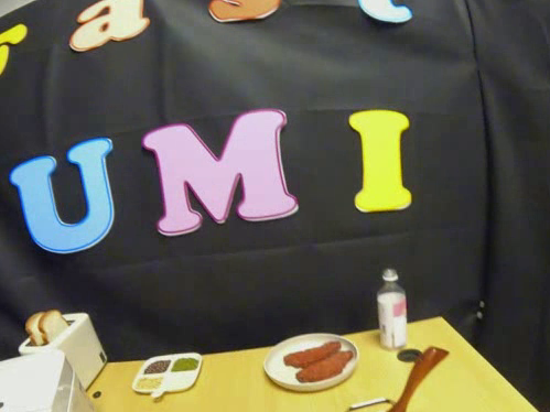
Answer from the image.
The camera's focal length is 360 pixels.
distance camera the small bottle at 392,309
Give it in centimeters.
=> 67.8 cm
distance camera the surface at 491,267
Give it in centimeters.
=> 94.7 cm
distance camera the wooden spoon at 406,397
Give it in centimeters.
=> 36.0 cm
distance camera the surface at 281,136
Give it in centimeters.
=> 90.4 cm
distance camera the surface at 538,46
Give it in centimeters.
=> 70.2 cm
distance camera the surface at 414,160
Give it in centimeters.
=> 93.5 cm
